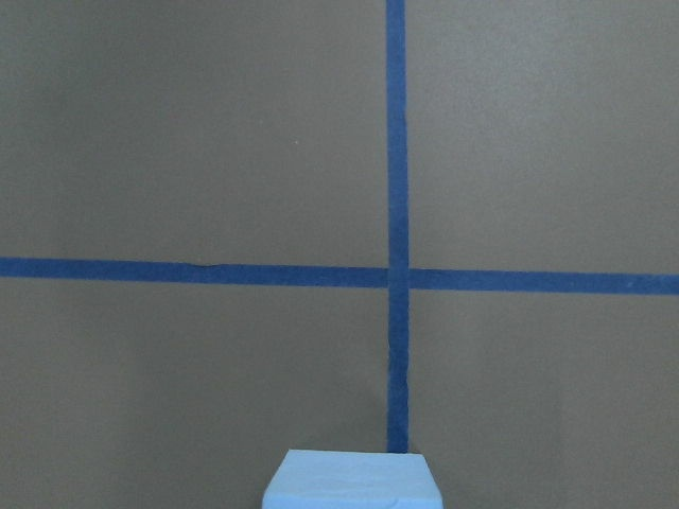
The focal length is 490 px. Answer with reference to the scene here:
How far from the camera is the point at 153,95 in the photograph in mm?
249

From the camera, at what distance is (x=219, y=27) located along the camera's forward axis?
0.828ft

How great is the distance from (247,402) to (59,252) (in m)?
0.12

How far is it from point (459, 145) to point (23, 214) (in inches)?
8.64

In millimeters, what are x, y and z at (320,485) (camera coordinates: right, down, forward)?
(-7, 84, 177)

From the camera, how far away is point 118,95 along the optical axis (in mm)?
250

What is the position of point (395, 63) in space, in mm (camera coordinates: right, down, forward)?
(28, -96, 248)

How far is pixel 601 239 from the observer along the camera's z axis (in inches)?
9.18

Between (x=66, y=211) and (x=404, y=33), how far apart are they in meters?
0.19

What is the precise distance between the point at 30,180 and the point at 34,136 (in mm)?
23

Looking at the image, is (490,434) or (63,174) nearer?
(490,434)

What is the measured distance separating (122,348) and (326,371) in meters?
0.10

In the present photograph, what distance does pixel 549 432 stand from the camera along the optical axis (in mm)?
222

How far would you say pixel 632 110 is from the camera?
0.791 feet

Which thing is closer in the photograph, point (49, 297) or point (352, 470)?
point (352, 470)

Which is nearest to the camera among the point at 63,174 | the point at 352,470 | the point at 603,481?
the point at 352,470

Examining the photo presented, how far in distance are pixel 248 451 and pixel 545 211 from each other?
0.591ft

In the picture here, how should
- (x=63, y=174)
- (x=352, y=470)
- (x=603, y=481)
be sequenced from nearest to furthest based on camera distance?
(x=352, y=470) → (x=603, y=481) → (x=63, y=174)

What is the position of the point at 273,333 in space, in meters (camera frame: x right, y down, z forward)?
(-0.032, 0.038, 0.232)

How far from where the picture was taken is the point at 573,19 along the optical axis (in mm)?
248

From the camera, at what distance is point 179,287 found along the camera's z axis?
0.775ft

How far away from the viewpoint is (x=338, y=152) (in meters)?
0.24
